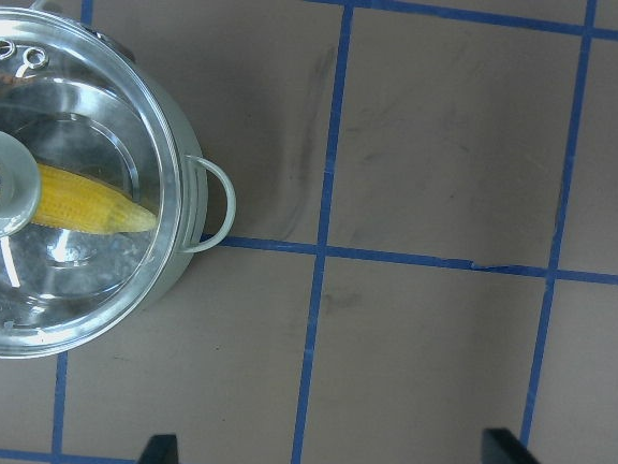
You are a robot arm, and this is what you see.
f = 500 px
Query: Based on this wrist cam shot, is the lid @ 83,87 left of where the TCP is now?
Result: yes
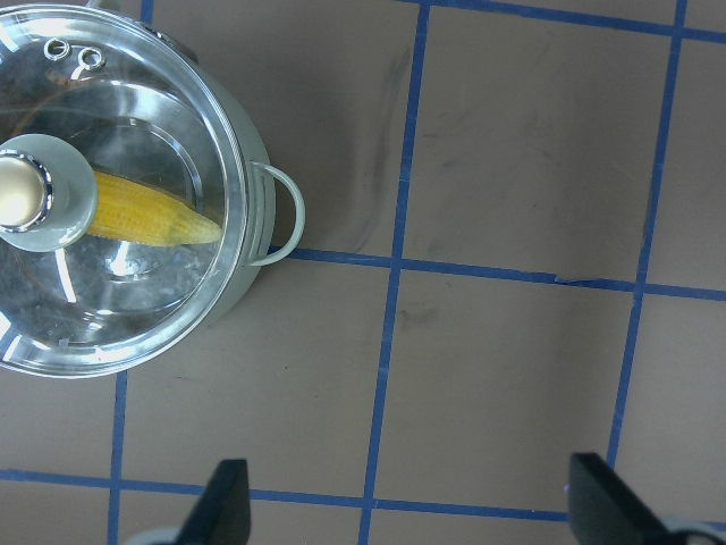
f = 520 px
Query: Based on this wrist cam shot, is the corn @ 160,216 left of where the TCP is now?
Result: yes
